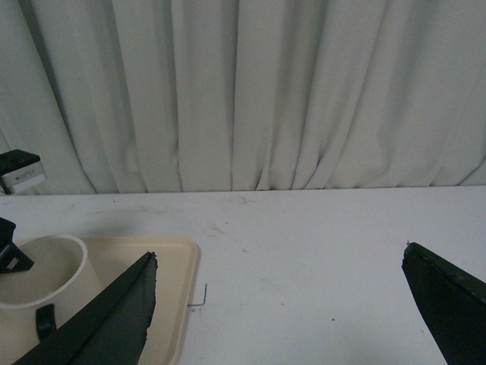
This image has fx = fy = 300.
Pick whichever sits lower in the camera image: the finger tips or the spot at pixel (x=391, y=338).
In the camera image, the spot at pixel (x=391, y=338) appears lower than the finger tips.
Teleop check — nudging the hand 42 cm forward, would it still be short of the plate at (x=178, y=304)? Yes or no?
No.
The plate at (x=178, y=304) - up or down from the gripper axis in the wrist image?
The gripper should go down.
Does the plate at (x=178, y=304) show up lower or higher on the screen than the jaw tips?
The plate at (x=178, y=304) is lower in the photo.
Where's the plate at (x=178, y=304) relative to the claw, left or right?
Left, as far as I can tell.
